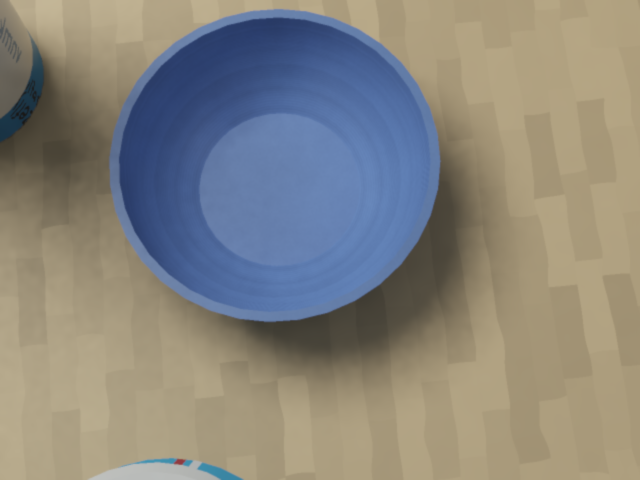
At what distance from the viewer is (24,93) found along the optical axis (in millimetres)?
381

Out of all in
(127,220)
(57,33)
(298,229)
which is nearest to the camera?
(127,220)

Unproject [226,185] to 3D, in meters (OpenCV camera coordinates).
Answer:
(-0.031, -0.018, 0.385)

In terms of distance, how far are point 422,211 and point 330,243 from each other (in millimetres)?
40

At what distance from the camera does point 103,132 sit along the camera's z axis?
1.298 ft

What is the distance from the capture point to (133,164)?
0.367m

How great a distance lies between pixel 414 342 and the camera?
1.224 ft

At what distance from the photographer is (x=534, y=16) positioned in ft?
1.325

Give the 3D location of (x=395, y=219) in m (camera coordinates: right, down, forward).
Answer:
(0.024, -0.007, 0.368)

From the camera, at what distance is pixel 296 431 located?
366 millimetres

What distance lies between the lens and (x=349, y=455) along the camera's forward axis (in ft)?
1.194

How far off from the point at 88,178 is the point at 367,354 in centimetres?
11.2

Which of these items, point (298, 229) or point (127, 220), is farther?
point (298, 229)

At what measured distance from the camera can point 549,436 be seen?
1.194 feet

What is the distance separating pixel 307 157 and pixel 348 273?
46 millimetres

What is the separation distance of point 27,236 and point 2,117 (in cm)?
4.0

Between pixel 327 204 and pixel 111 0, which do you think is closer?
pixel 327 204
